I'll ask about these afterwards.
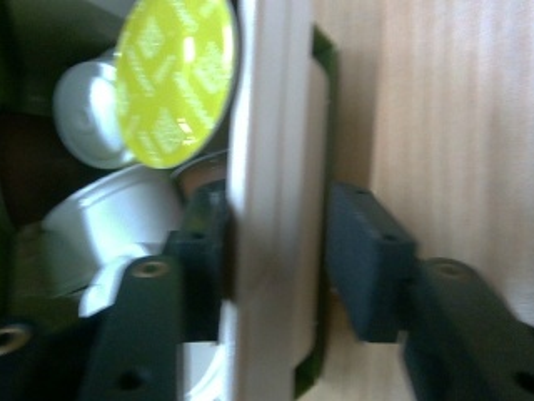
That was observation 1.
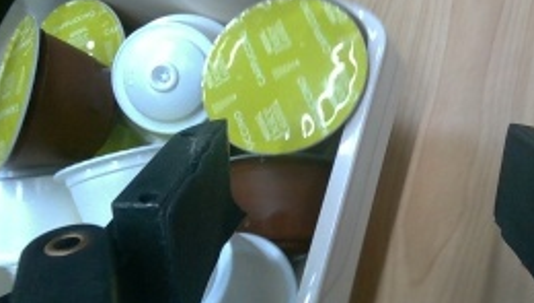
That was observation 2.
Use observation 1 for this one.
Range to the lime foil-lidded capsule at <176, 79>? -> ~86 millimeters
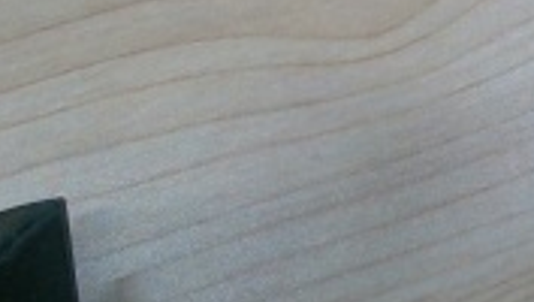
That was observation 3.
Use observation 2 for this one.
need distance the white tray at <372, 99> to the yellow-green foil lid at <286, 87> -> ~26 millimeters
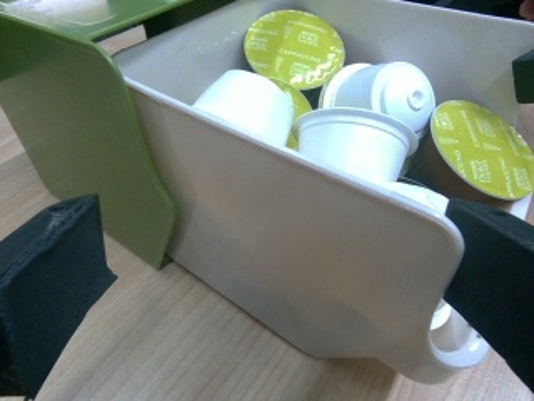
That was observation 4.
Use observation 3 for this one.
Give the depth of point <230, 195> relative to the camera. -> ~107 millimeters
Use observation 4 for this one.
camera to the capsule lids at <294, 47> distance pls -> ~191 millimeters
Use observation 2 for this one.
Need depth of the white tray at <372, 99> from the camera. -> ~129 millimeters
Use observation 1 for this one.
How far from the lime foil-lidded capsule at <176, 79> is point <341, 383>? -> ~127 millimeters
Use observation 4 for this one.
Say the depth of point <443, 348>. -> ~107 millimeters
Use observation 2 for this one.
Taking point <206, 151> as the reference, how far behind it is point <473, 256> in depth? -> ~54 millimeters
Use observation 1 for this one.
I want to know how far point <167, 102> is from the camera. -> ~88 millimeters
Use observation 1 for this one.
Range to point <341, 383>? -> ~144 millimeters
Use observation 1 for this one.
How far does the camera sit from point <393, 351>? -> ~115 millimeters
